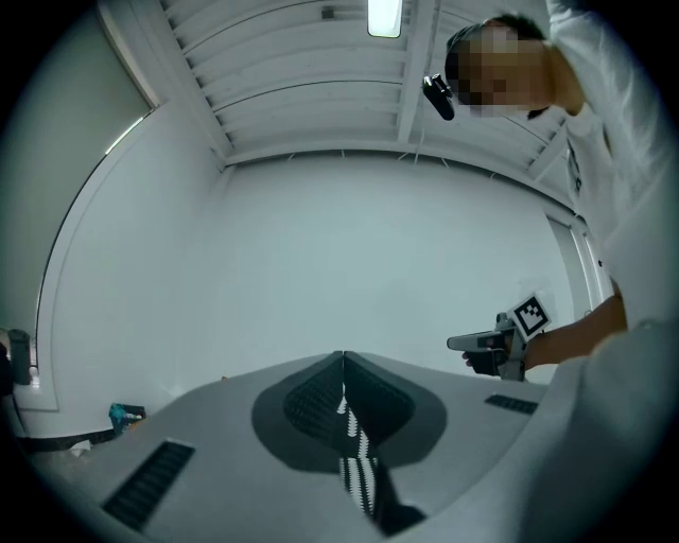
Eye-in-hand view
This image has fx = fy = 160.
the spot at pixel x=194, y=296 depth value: 98.8 cm.
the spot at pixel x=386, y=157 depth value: 134.2 cm.
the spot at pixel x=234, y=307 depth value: 96.3 cm.
